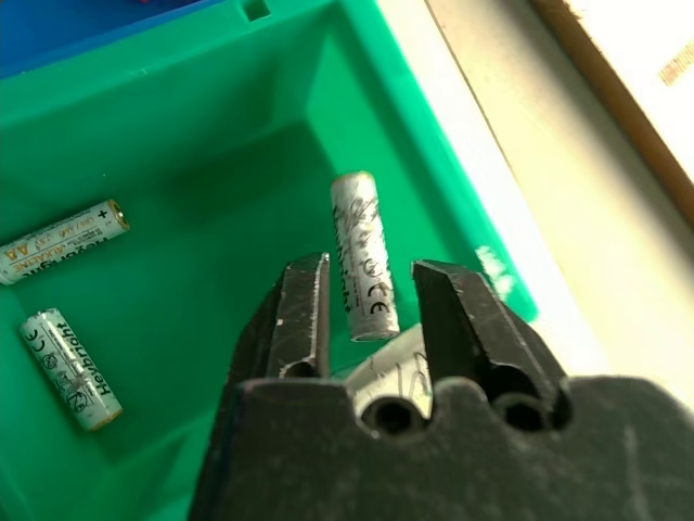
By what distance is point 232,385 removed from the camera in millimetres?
67

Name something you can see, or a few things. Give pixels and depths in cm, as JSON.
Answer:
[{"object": "falling battery", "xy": [363, 255], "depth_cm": 14.2}]

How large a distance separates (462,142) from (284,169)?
0.083m

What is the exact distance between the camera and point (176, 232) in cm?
18.9

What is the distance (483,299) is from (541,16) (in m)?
0.198

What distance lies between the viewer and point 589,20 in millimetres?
203

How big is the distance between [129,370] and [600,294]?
0.214 m

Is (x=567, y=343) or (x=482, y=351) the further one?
(x=567, y=343)

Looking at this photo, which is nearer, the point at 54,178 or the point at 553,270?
the point at 54,178

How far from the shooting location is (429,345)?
0.105m

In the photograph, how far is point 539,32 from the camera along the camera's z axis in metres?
0.211

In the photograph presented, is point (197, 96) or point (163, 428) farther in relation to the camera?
point (163, 428)

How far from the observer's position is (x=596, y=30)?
204mm

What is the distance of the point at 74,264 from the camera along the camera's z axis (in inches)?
6.99

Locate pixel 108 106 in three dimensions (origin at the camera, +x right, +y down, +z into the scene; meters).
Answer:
(-0.069, -0.045, 0.125)

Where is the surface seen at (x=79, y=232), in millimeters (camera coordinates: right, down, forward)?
(-107, -11, 172)

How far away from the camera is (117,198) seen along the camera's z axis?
183 mm

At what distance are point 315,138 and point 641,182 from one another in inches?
6.45
